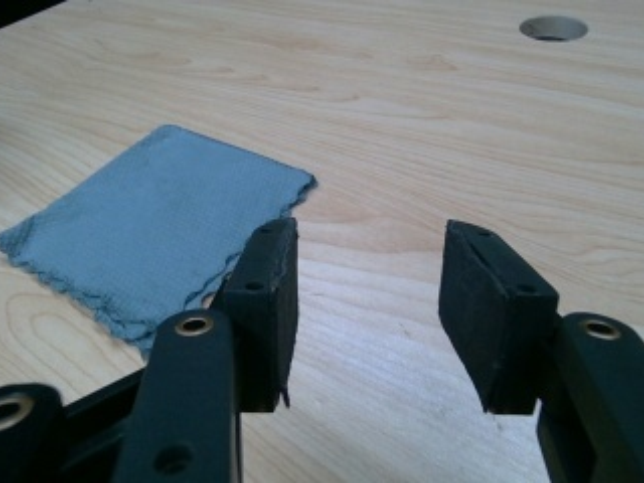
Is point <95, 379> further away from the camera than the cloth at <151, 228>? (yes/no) No
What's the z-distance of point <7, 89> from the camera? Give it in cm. 38.3 centimeters
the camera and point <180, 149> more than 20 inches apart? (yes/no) No
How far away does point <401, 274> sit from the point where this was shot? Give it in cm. 19.2 centimeters
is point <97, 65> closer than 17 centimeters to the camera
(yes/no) No
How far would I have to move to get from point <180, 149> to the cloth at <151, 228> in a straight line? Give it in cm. 6.6 centimeters
